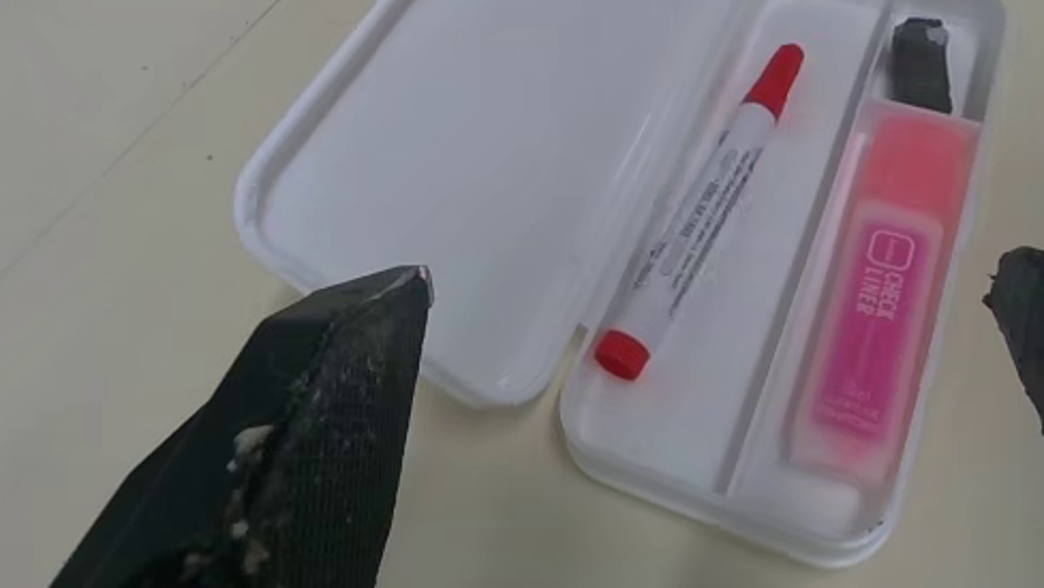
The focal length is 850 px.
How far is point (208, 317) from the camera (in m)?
0.24
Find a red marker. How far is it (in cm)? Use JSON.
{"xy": [677, 257], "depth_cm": 23.8}
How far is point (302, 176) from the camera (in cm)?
17.5
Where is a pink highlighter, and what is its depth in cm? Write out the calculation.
Position in the image: (852, 418)
Endpoints: (830, 281), (936, 308)
Apparent span = √((936 - 830)² + (308 - 281)²) = 109 px
Physical span ≈ 2.9 cm
Depth = focal length · physical span / apparent span = 850 · 2.9 / 109 = 22.6 cm
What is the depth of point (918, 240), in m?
0.24
